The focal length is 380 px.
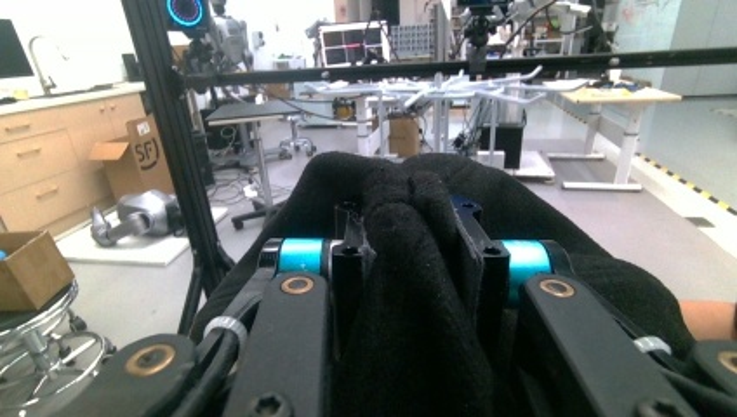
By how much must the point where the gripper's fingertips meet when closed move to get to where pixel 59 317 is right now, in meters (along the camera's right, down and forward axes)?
(-0.920, 0.320, 0.993)

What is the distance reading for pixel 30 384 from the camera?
123.7 centimetres

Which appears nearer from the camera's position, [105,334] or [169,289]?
[105,334]

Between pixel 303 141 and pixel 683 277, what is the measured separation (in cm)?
358.7

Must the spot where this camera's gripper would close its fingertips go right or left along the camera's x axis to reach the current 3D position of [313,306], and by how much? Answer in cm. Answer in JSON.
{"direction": "left", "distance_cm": 2.0}

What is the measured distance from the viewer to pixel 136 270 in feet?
6.62

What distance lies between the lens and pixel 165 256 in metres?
2.07

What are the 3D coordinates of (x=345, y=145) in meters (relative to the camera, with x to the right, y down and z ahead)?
(-0.250, -0.722, 4.372)

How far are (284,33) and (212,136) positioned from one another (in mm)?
1771

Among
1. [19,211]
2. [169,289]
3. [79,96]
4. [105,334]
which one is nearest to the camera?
[105,334]

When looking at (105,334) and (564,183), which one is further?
(564,183)

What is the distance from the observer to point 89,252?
216.7 centimetres

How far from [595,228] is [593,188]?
0.71 metres

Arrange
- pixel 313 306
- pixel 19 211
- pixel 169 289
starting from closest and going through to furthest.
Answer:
1. pixel 313 306
2. pixel 169 289
3. pixel 19 211

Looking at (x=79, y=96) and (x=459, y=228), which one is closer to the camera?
(x=459, y=228)

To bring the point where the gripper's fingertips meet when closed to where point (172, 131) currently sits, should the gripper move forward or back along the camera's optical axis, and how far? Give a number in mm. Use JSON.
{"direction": "forward", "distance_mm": 1152}

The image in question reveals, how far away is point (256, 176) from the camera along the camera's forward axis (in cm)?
344.5

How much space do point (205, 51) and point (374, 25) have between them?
198.6 cm

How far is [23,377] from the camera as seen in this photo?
4.154ft

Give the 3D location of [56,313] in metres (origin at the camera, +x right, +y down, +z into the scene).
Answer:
(-0.905, 0.311, 1.088)

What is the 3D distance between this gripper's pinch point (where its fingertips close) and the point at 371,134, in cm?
340.7

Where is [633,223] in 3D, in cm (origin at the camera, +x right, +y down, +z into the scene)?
(164.3, 9.9, 229.5)

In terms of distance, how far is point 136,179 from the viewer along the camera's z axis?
2.65 meters

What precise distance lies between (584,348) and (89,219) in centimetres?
322.2

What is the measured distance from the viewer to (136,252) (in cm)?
212.8

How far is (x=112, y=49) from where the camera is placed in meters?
3.19

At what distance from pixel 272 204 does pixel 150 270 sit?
864mm
